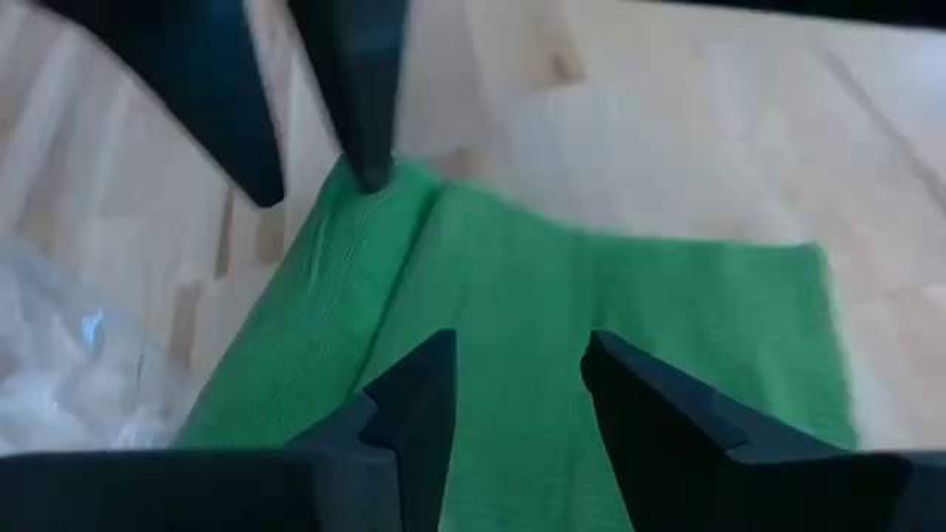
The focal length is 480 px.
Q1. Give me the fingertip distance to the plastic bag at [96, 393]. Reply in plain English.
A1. 15.7 centimetres in a straight line.

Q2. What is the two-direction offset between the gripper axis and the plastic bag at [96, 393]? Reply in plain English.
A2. Shift 14.5 centimetres left and 4.4 centimetres down.

